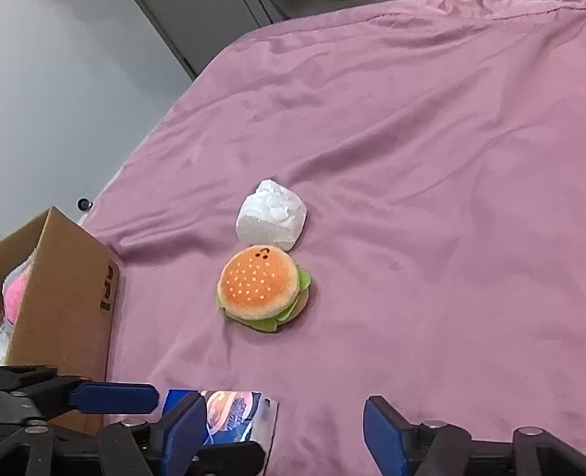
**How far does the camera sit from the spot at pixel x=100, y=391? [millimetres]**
222 millimetres.

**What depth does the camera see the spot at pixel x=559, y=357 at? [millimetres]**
173 millimetres.

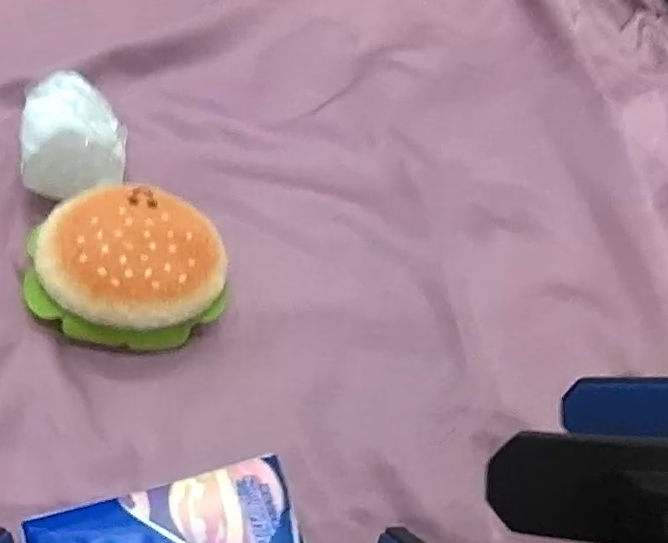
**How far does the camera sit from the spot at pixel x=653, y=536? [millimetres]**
89 millimetres.

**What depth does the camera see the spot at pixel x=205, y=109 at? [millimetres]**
268 millimetres.

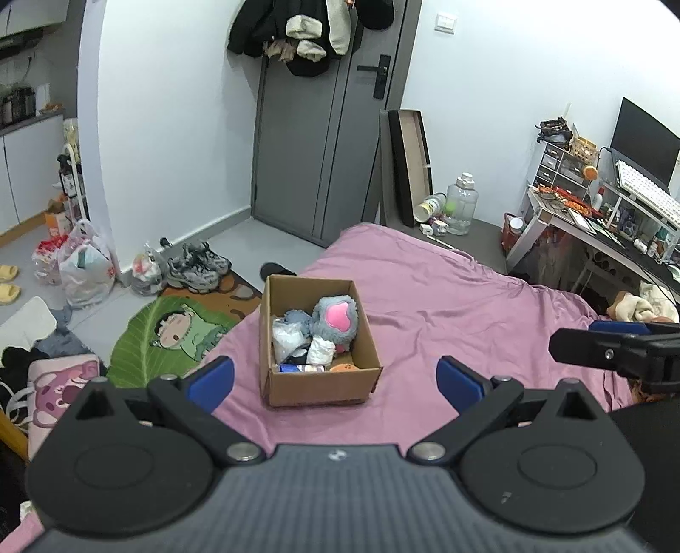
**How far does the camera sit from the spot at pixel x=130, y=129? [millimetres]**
955 millimetres.

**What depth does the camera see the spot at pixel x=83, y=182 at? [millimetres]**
1051 millimetres.

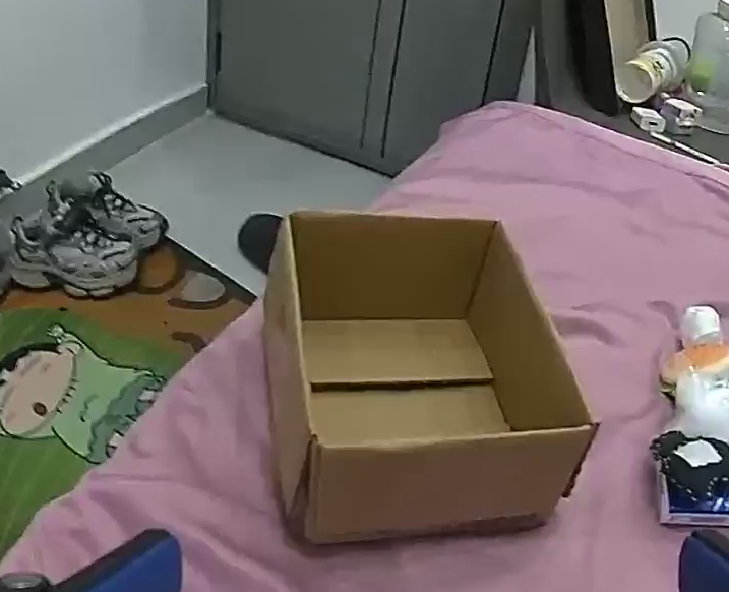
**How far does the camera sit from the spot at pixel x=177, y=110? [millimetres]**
1800 millimetres.

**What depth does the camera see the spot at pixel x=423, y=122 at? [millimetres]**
1644 millimetres.

